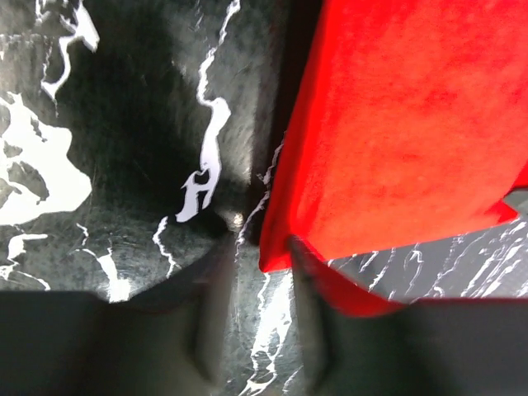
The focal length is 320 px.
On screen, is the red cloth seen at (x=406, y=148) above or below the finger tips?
above

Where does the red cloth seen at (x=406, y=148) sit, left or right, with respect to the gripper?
right

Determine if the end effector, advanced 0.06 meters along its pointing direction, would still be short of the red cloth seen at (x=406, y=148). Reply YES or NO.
NO

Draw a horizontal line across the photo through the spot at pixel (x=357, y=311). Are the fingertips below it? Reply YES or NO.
NO

